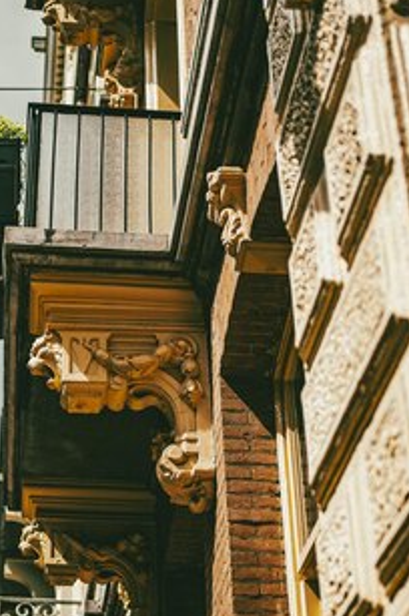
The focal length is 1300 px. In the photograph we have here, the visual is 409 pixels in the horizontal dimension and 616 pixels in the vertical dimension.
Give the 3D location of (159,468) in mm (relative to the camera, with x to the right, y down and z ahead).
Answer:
(-234, 835, 6729)

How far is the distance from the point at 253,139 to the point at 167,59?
172 inches

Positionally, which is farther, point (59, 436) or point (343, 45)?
point (59, 436)

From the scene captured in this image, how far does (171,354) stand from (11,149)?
410cm

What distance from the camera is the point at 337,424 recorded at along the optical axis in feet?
10.3

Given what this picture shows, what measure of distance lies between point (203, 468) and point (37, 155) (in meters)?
2.19

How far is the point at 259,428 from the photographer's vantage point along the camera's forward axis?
6.41 metres

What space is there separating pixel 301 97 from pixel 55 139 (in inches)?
159

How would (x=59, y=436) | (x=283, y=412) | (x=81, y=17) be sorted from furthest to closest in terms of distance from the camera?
(x=81, y=17) → (x=59, y=436) → (x=283, y=412)

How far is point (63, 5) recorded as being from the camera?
35.5ft

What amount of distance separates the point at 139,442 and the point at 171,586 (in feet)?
3.08

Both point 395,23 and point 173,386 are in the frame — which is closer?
point 395,23

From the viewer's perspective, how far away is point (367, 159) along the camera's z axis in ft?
9.94

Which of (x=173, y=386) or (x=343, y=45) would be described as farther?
(x=173, y=386)

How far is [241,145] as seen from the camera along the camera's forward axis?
20.2ft

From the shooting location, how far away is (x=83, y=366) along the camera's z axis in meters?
6.97

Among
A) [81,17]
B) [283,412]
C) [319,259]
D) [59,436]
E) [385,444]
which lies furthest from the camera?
[81,17]

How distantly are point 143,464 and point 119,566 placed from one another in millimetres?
708

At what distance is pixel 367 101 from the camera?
10.3 feet

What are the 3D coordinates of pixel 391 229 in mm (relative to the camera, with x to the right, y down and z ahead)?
(415, -172, 2934)

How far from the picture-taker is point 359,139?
3151mm

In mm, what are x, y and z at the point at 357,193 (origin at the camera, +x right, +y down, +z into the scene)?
(361, -268, 3117)

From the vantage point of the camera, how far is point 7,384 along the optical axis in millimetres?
7668
